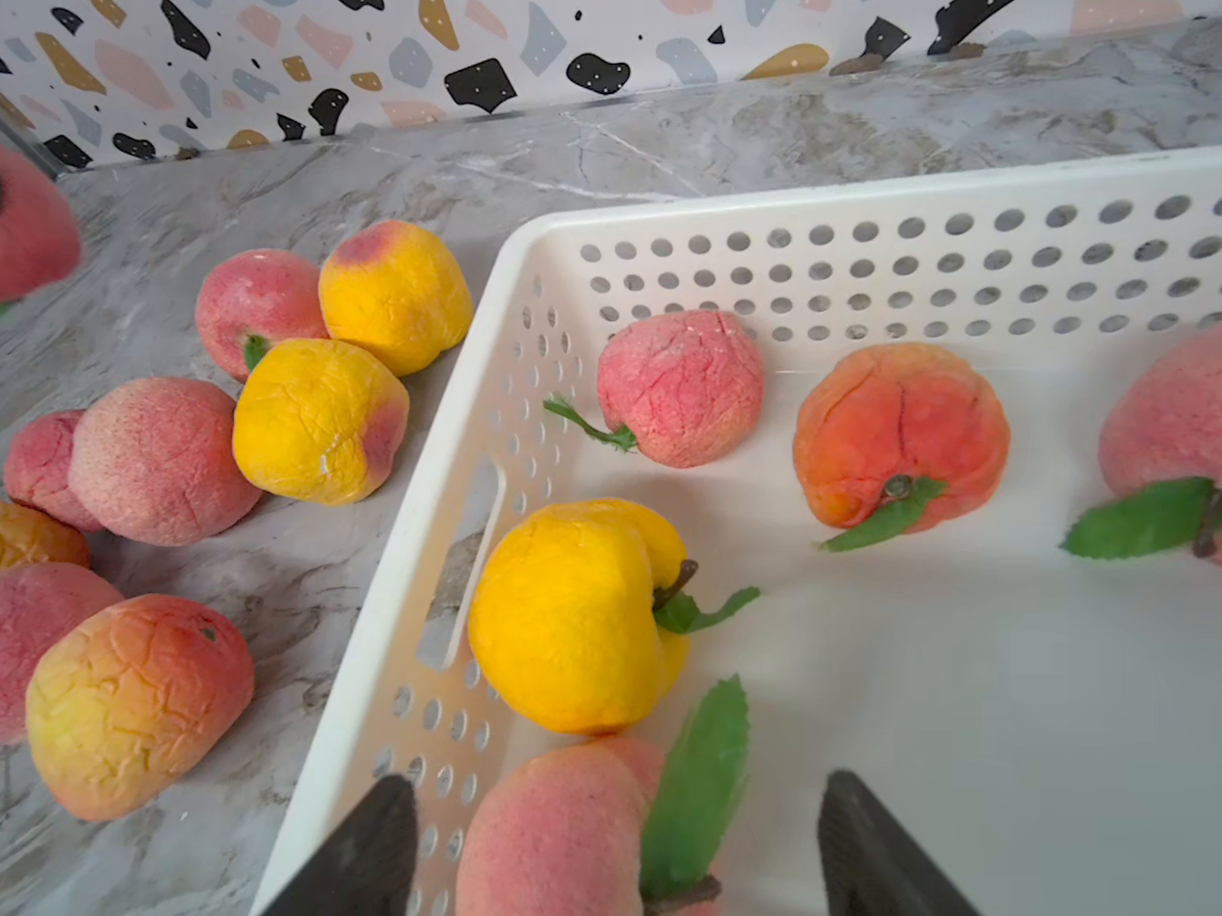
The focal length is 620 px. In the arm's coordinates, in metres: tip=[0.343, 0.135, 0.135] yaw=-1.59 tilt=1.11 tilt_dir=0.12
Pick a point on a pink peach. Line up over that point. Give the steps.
Pink peach: pixel (569, 881)
Going straight down, the gripper lands at: (688, 852)
Gap right in the picture: about -0.026 m
Gap up in the picture: about -0.005 m
Picture right, in the arm's axes = (cos(yaw), sin(yaw)) = (cos(-1.59), sin(-1.59)) = (-0.019, -1.000)
Picture up, in the arm's axes = (-sin(yaw), cos(yaw)) = (1.000, -0.019)
Move = gap right * picture right + gap up * picture up = -0.026 * (-0.019, -1.000) + (-0.005) * (1.000, -0.019) = (-0.005, 0.026) m
Target = tip + move = (0.343, 0.135) + (-0.005, 0.026) = (0.338, 0.161) m
Length of the move = sqrt((-0.005)^2 + 0.026^2) = 0.026 m
Lined up before the move (within 0.02 m)? 0.026 >= 0.02, so no
